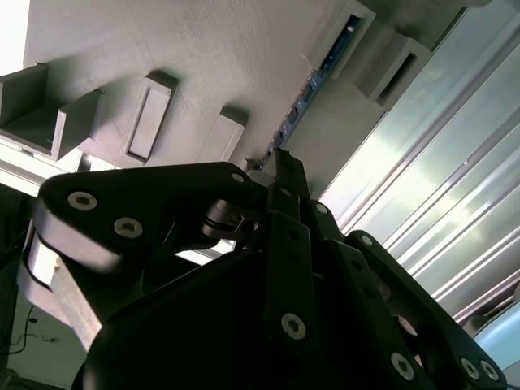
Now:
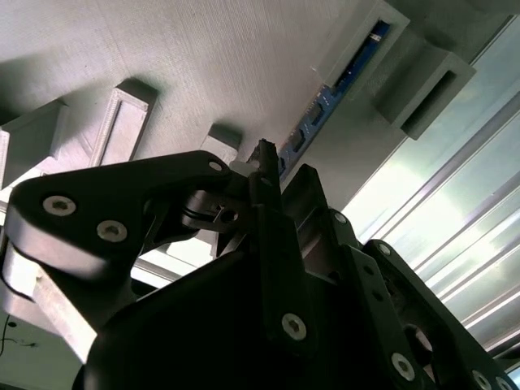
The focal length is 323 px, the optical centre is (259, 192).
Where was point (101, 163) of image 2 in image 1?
[131, 143]
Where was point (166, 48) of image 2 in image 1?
[185, 44]
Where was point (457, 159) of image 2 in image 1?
[431, 131]
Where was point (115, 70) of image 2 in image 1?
[144, 63]
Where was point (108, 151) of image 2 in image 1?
[138, 131]
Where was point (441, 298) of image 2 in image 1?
[428, 260]
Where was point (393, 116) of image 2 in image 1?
[369, 91]
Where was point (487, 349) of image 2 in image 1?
[473, 308]
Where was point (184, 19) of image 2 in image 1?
[199, 20]
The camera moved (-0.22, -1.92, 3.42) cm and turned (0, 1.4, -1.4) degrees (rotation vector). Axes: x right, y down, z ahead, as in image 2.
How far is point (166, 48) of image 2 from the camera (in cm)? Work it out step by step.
Same point in image 1: (185, 44)
Lens distortion: small
Without the rotation = (185, 44) rotated by (0, -1.4, 1.4) degrees = (180, 41)
Shift in x = 180 - 166 = 14 px
Pixels from centre = 180 - 259 = -79 px
Depth = (focal length * move right - pixels from centre * move ahead) / shift = (323 * (-0.22) - (-79) * 3.42) / 14 = (-71.06 - (-270.18)) / 14 = 199.12 / 14 = 14.2 cm
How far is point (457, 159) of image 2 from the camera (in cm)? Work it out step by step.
Same point in image 1: (431, 131)
Lens distortion: small
Without the rotation = (431, 131) rotated by (0, -1.4, 1.4) degrees = (422, 136)
Shift in x = 422 - 457 = -35 px
Pixels from centre = 422 - 259 = 163 px
Depth = (focal length * move right - pixels from centre * move ahead) / shift = (323 * (-0.22) - 163 * 3.42) / (-35) = (-71.06 - 557.46) / (-35) = -628.52 / (-35) = 18.0 cm
